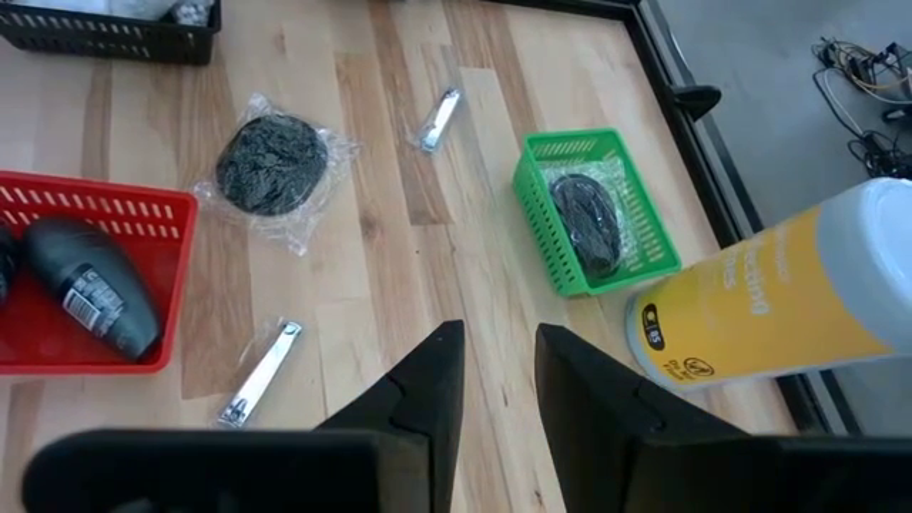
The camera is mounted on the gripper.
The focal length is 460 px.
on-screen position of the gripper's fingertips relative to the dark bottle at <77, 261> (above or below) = below
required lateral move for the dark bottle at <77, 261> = left
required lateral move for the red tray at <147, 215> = left
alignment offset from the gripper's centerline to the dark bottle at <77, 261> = 23.0 cm to the left, 3.9 cm down
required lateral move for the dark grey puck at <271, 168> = left
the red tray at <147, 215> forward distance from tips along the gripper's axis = 19.7 cm
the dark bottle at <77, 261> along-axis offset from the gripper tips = 15.2 cm
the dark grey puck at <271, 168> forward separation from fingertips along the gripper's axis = 27.9 cm
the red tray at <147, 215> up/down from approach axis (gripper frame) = 2.4 cm down
